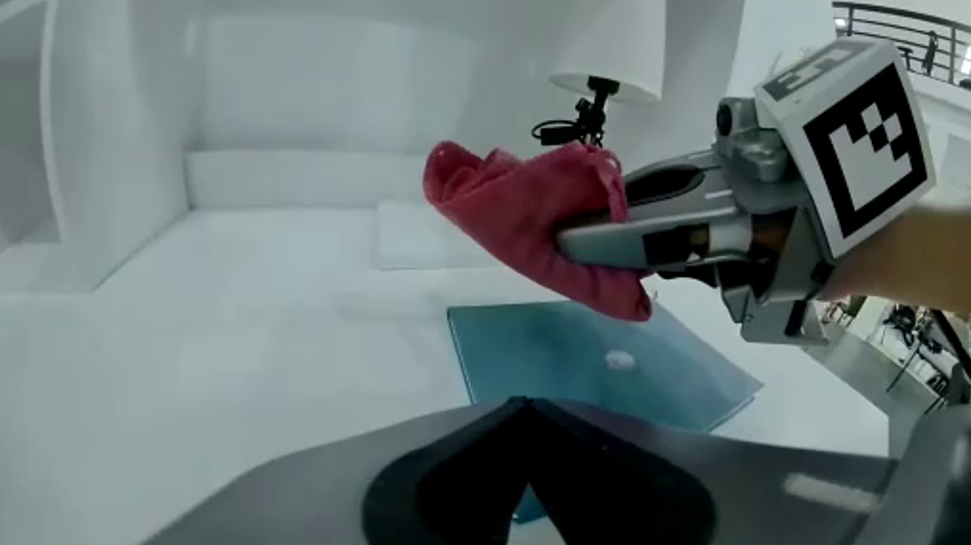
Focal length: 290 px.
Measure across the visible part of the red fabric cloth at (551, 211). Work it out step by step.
Real span ~ 8.1 cm
Endpoints: (523, 272), (582, 144)
Span in pixels = sqrt((582 - 523)**2 + (272 - 144)**2) = 141 px
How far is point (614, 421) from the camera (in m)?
0.084
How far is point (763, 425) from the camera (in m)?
0.153
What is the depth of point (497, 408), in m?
0.097
